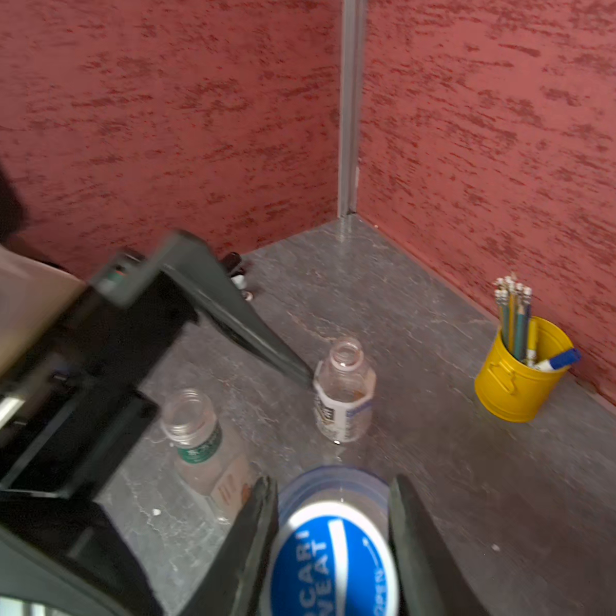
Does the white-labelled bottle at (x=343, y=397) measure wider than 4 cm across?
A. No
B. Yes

B

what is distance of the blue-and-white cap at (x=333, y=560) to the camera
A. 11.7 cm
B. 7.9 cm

B

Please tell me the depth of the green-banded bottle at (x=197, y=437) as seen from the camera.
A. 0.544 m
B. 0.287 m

B

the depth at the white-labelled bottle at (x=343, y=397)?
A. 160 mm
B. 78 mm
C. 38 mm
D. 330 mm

D

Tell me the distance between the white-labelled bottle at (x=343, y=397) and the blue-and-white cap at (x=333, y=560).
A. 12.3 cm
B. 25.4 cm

B

